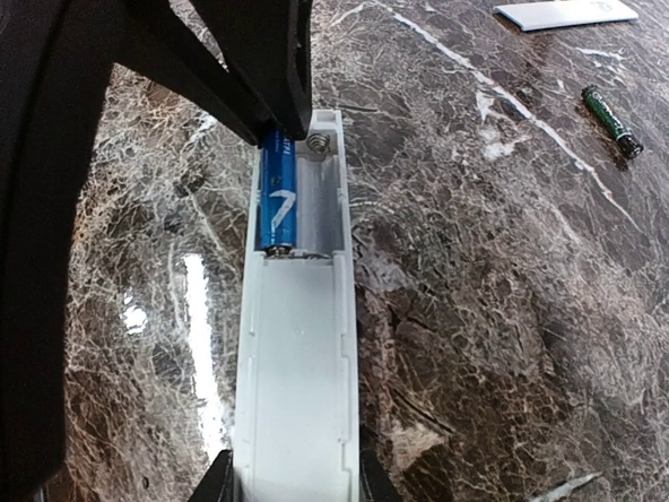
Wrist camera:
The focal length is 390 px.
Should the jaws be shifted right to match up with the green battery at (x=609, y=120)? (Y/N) Y
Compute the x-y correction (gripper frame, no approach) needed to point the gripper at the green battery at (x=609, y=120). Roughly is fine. right by 0.15 meters, up by 0.09 meters
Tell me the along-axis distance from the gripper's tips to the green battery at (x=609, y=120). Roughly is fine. around 0.09 meters
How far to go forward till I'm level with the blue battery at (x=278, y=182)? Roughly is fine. around 0.05 meters
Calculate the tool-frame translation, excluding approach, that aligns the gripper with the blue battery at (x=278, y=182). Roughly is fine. left by 0.01 meters, up by 0.06 meters
